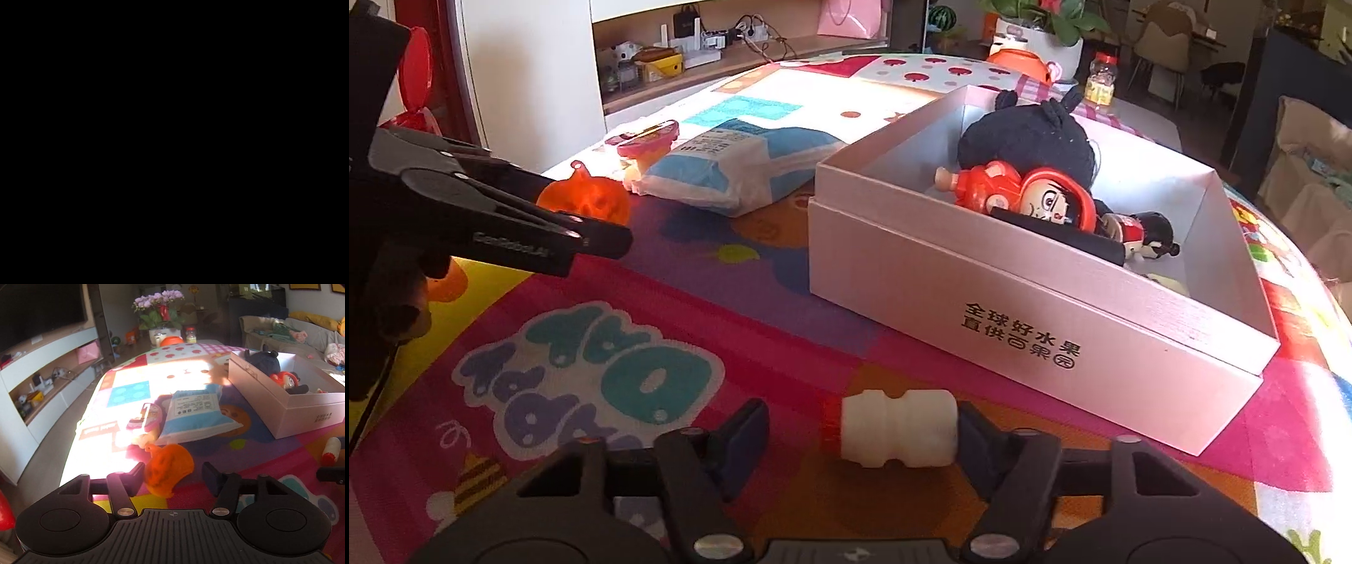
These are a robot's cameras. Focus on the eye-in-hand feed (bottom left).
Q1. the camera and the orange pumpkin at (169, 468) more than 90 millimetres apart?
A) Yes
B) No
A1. A)

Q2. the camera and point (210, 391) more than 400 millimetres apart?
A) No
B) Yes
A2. A)

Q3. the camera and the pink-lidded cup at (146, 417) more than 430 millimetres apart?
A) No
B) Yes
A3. A)

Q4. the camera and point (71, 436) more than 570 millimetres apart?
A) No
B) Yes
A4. B)

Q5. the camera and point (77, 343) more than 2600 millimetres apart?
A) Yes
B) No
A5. B)

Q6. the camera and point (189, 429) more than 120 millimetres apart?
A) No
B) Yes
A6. B)

